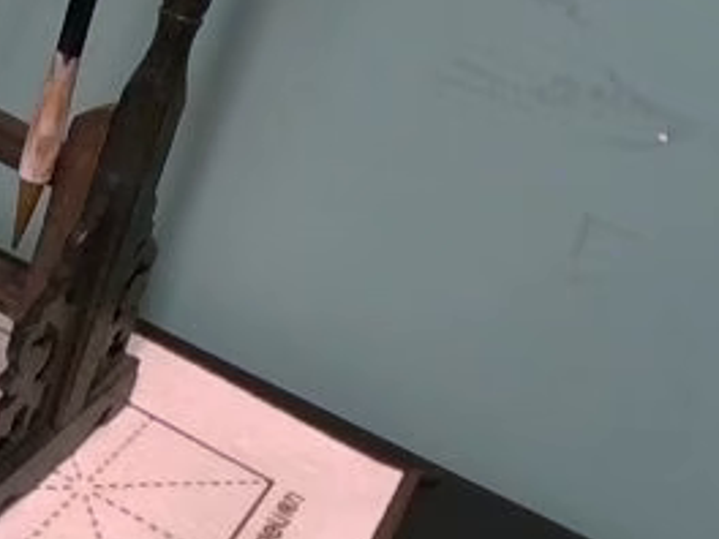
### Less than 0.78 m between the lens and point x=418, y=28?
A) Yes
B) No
A

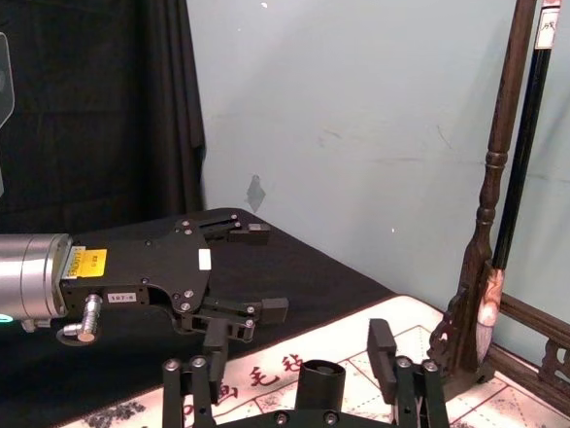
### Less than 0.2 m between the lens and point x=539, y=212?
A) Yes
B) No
B

